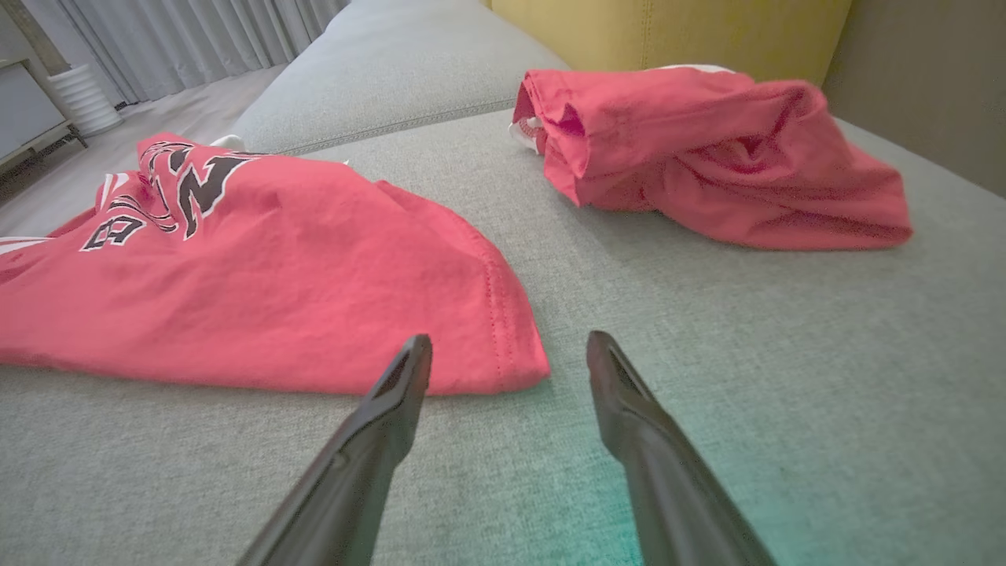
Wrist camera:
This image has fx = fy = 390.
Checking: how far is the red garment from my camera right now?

approx. 0.150 meters

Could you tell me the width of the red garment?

approx. 0.064 meters

